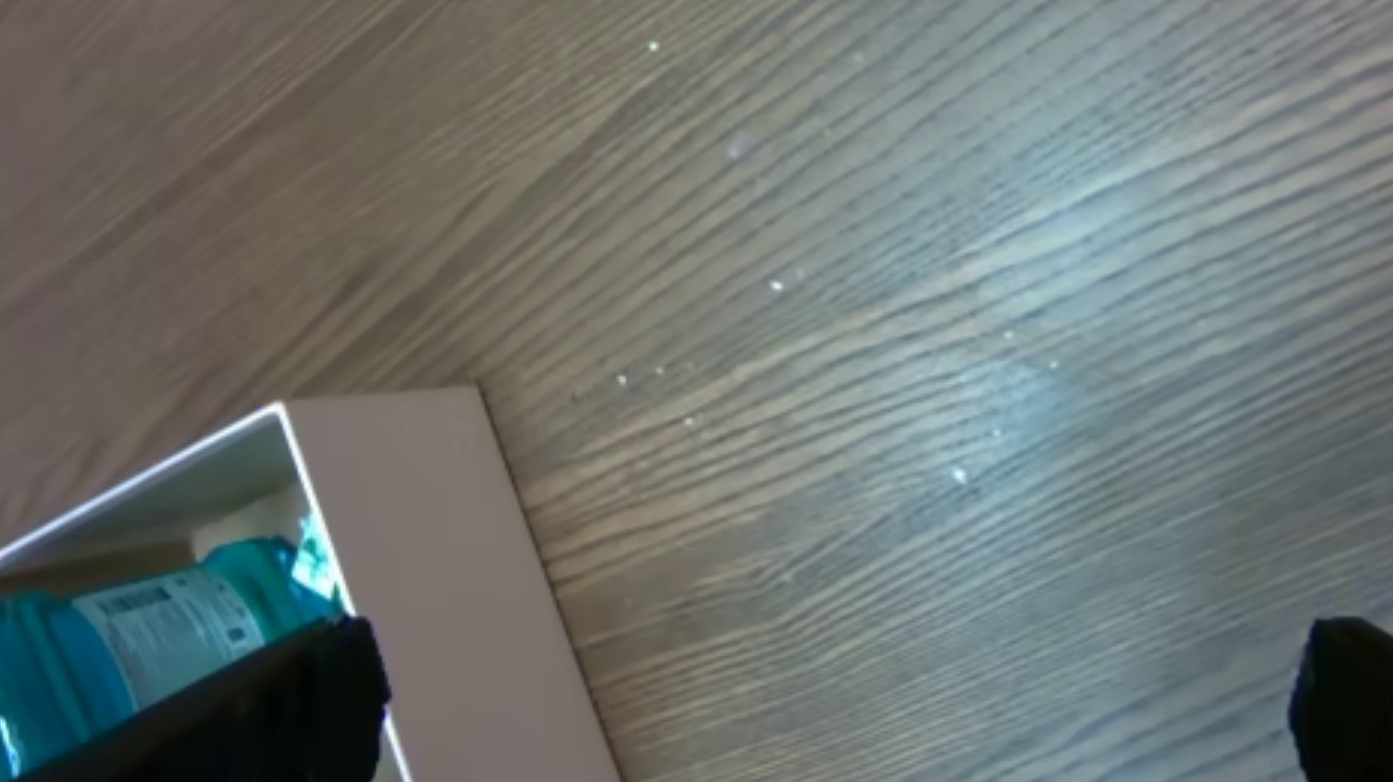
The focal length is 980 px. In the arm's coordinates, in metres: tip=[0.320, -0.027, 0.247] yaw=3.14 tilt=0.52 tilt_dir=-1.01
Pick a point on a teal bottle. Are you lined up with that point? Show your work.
Teal bottle: at (115, 639)
Where the gripper would land: (1045, 426)
Error right in the picture ~ -0.328 m
Error up in the picture ~ -0.083 m
Picture right, in the arm's axes = (cos(yaw), sin(yaw)) = (cos(3.14), sin(3.14)) = (-1.000, 0.002)
Picture up, in the arm's axes = (-sin(yaw), cos(yaw)) = (-0.002, -1.000)
Move = error right * picture right + error up * picture up = -0.328 * (-1.000, 0.002) + (-0.083) * (-0.002, -1.000) = (0.328, 0.082) m
Target = tip + move = (0.320, -0.027) + (0.328, 0.082) = (0.648, 0.055) m
Distance to move = sqrt(0.328**2 + 0.082**2) = 0.338 m
Lined up (within 0.02 m)? 0.338 >= 0.02, so no
